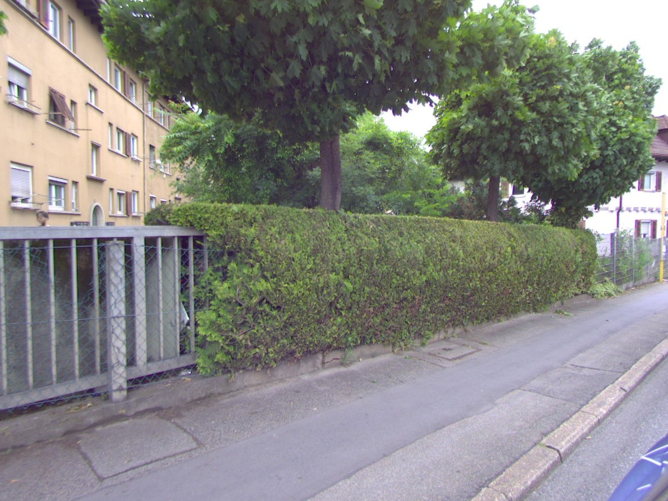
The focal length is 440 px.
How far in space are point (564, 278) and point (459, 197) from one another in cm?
456

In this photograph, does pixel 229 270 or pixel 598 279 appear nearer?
pixel 229 270

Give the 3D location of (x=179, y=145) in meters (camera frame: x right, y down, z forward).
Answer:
(-3.96, -2.59, 10.94)

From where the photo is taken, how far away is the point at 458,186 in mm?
13940

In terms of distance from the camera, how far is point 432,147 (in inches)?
338

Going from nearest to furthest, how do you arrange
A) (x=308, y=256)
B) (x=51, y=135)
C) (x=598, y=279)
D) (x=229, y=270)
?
(x=229, y=270) < (x=308, y=256) < (x=598, y=279) < (x=51, y=135)

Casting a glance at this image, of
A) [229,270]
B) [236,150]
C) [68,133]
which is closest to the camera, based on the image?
[229,270]

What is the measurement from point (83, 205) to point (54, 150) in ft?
9.02

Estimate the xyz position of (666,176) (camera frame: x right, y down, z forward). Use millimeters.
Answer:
(20275, -4365, 28405)

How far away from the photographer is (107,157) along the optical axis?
760 inches

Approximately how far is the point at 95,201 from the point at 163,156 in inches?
295

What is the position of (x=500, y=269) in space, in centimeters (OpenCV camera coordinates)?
(256, 28, 703)

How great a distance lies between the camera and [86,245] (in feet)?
9.94

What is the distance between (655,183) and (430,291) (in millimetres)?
29505

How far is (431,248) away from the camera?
223 inches

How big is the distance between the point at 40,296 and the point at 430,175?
1191cm

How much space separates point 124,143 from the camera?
21526mm

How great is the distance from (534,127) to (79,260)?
6653 mm

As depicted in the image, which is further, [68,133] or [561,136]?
[68,133]

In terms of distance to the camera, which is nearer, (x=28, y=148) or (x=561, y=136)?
(x=561, y=136)

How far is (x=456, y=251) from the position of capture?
20.0 ft

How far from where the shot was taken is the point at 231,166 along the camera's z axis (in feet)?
41.0

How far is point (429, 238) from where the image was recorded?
18.5ft
